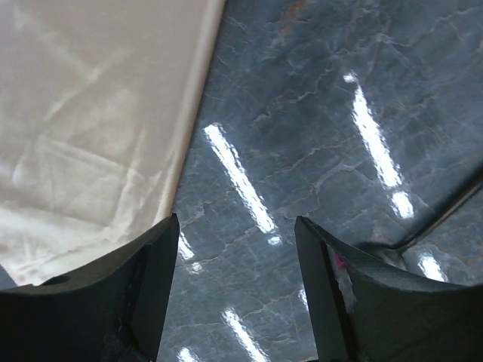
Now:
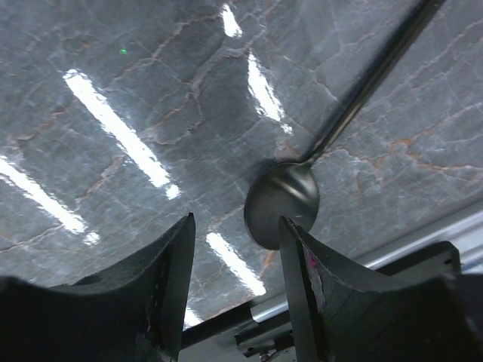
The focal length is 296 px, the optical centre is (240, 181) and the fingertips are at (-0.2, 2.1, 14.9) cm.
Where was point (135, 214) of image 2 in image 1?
[260, 262]
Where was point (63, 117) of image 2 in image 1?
[232, 194]
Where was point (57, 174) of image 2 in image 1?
[219, 226]
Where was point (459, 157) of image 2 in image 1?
out of view
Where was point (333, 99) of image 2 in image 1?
[425, 205]
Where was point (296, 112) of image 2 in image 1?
[392, 211]
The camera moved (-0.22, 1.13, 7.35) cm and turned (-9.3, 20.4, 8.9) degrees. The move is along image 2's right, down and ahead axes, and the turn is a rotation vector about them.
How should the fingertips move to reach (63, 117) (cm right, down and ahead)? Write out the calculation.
Match in image 1: (232, 194)
Lens distortion: small
Corrected for the turn = (232, 194) rotated by (9.3, -20.4, -8.9) degrees = (119, 155)
Parallax in x = 119 - 63 = 56 px
Pixels from centre = 119 - 240 = -121 px
Depth = (focal length * move right - pixels from centre * move ahead) / parallax = (296 * (-0.22) - (-121) * 7.35) / 56 = (-65.12 - (-889.35)) / 56 = 824.23 / 56 = 14.7 cm
Right of the camera = (x - centre x) * depth / focal length = (63 - 240) * 14.7 / 296 = -8.8 cm
Down from the camera = (y - centre y) * depth / focal length = (117 - 181) * 14.7 / 296 = -3.2 cm
Offset = (right, down, depth) - fingertips = (-8.8, -3.2, 14.7) - (-0.2, 2.1, 14.9) = (-8.6, -5.3, -0.2) cm
Is that point where the fingertips would close? no
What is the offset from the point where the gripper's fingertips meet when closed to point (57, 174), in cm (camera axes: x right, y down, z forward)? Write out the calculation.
Match in image 1: (219, 226)
Lens distortion: small
Corrected for the turn = (219, 226) rotated by (9.3, -20.4, -8.9) degrees = (111, 191)
Parallax in x = 111 - 57 = 54 px
Pixels from centre = 111 - 240 = -129 px
Depth = (focal length * move right - pixels from centre * move ahead) / parallax = (296 * (-0.22) - (-129) * 7.35) / 54 = (-65.12 - (-948.15)) / 54 = 883.03 / 54 = 16.4 cm
Right of the camera = (x - centre x) * depth / focal length = (57 - 240) * 16.4 / 296 = -10.1 cm
Down from the camera = (y - centre y) * depth / focal length = (174 - 181) * 16.4 / 296 = -0.4 cm
Offset = (right, down, depth) - fingertips = (-10.1, -0.4, 16.4) - (-0.2, 2.1, 14.9) = (-9.9, -2.5, 1.5) cm
Is that point where the fingertips would close? no
